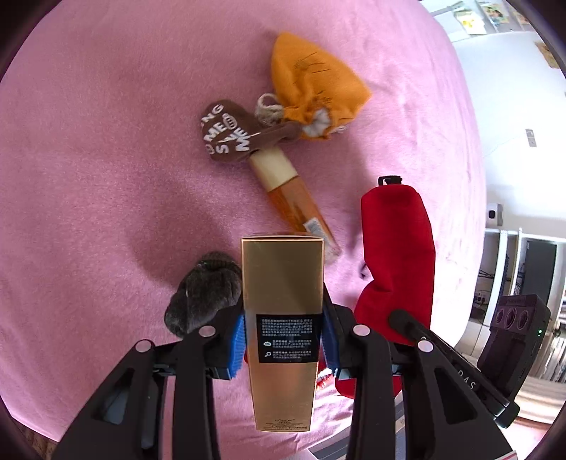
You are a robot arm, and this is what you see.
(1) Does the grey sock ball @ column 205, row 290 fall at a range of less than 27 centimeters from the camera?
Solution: Yes
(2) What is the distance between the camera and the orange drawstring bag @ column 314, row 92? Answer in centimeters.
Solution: Roughly 17.4 centimeters.
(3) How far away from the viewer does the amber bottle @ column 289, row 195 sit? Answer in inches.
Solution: 7.1 inches from the camera.
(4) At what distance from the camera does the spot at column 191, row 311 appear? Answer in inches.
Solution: I'd estimate 5.3 inches.
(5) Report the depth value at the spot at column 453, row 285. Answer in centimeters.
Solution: It's about 43.4 centimeters away.
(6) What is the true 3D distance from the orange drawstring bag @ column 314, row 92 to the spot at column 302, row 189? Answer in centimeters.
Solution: Roughly 9.9 centimeters in a straight line.
